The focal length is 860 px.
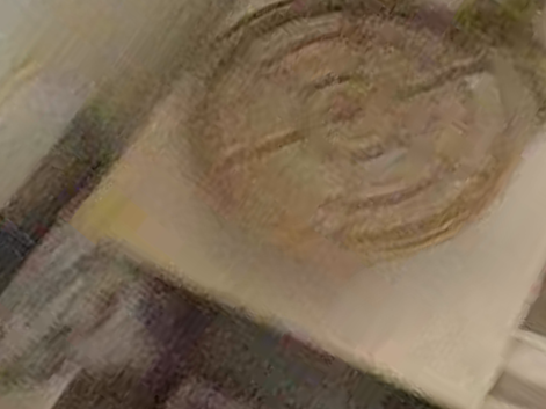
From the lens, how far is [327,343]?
616 mm

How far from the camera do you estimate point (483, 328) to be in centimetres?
62.7

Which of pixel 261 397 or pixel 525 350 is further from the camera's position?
pixel 261 397

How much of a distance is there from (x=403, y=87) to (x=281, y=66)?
9.9 centimetres

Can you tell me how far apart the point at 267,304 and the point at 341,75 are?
0.183 m

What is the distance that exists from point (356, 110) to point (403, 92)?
38mm

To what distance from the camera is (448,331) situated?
2.040 ft

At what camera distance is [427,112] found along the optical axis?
24.90 inches

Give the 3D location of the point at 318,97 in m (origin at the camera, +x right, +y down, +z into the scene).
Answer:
(0.034, -0.080, 0.655)

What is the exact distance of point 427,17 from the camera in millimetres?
667

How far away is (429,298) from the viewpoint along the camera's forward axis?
0.633 meters

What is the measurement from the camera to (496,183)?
24.60 inches

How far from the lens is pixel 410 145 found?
62.1cm

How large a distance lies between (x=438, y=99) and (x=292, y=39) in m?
0.131

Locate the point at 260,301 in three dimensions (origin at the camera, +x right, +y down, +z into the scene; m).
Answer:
(-0.009, 0.071, 0.629)

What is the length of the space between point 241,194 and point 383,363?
0.519ft

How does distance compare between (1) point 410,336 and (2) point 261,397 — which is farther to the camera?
(2) point 261,397

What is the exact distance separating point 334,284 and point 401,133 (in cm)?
12.0

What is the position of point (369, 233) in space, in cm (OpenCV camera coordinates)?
(6.6, 2.0, 58.6)

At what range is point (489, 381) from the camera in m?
0.606
